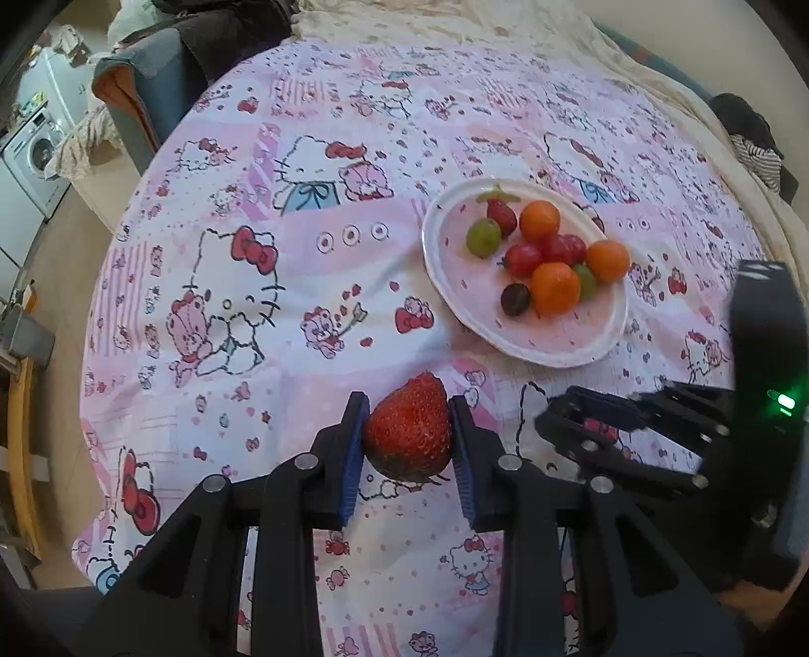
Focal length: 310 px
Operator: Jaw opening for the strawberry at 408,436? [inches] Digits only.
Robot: 1.1
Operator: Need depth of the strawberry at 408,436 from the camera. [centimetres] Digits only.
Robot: 9.3
